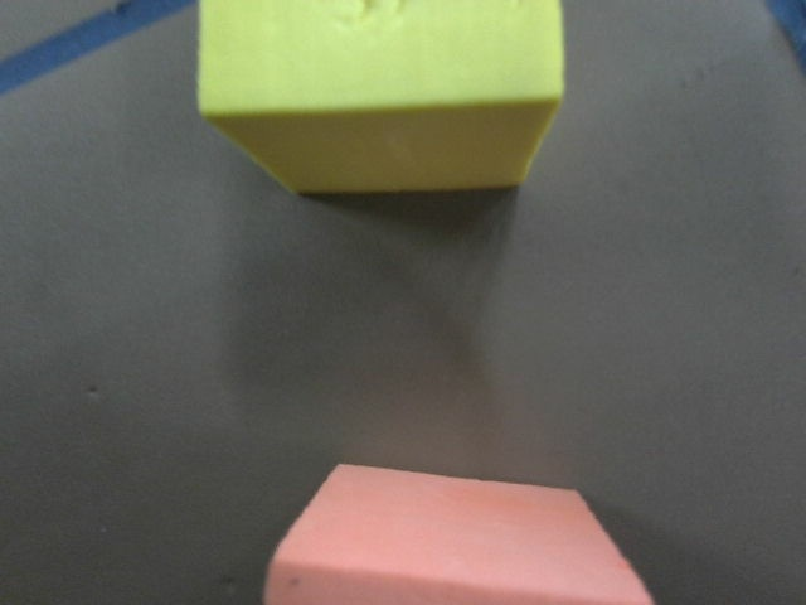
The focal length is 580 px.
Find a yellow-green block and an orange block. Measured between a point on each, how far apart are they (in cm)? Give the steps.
Yellow-green block: pixel (378, 88), depth ≈ 9.8 cm
Orange block: pixel (454, 541), depth ≈ 10.9 cm
Offset across the image ≈ 8.1 cm
Depth offset = 10.9 - 9.8 = 1.1 cm
Straight-line distance = sqrt(offset across the image^2 + depth offset^2) = sqrt(8.1^2 + 1.1^2) = 8.2 cm
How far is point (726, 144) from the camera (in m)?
0.150
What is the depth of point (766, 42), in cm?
14.9
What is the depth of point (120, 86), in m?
0.166
